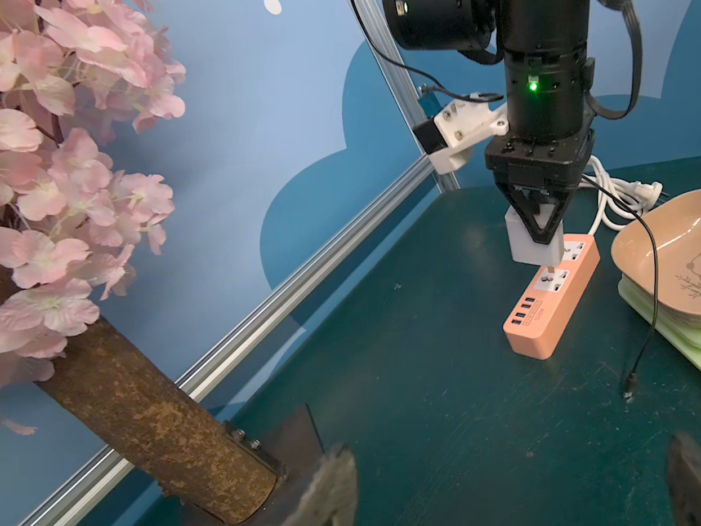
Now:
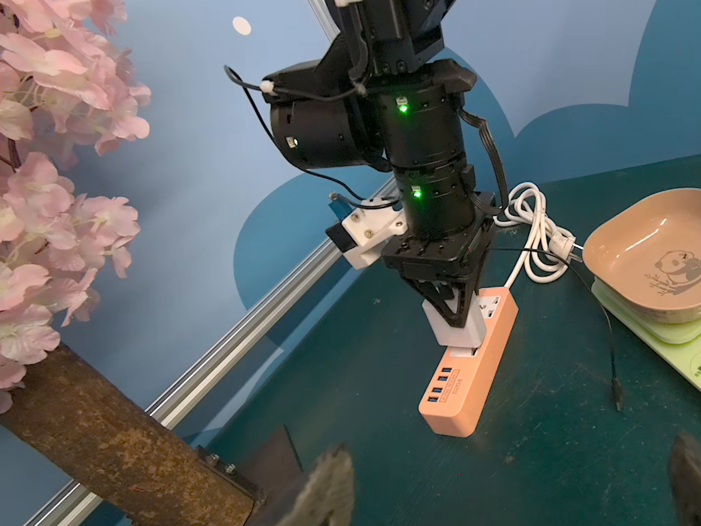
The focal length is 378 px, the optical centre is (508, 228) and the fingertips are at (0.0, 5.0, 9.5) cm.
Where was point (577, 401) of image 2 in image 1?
[600, 401]
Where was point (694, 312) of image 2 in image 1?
out of view
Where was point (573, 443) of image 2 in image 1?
[595, 443]
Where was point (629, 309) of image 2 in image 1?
[658, 310]
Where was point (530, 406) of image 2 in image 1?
[551, 402]
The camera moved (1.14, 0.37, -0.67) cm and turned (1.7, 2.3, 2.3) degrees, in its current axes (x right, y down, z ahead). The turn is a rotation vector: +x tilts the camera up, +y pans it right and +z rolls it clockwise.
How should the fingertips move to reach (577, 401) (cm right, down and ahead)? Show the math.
Match in image 1: (600, 401)
Lens distortion: small
Without the rotation = (600, 401) rotated by (-1.7, -2.3, -2.3) degrees = (592, 409)
Disparity in x = 592 - 577 = 15 px
Pixels from centre = 592 - 508 = 84 px
Depth = (focal length × move right - pixels from centre × move ahead) / disparity = (378 × 1.14 - 84 × (-0.67)) / 15 = (430.92 - (-56.28)) / 15 = 487.2 / 15 = 32.5 cm
Right of the camera ≈ 5.9 cm
Down from the camera ≈ 13.8 cm
Offset = (right, down, depth) - fingertips = (5.9, 13.8, 32.5) - (0.0, 5.0, 9.5) = (5.9, 8.8, 23.0) cm
Between the fingers? no
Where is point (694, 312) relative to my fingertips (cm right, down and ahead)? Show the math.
Match in image 1: out of view, so can't triangulate
Depth ≈ 28.4 cm
Right of the camera ≈ 14.0 cm
Down from the camera ≈ 5.8 cm
Offset = (right, down, depth) - fingertips = (14.0, 5.8, 28.4) - (0.0, 5.0, 9.5) = (14.0, 0.8, 18.9) cm
Between the fingers? no
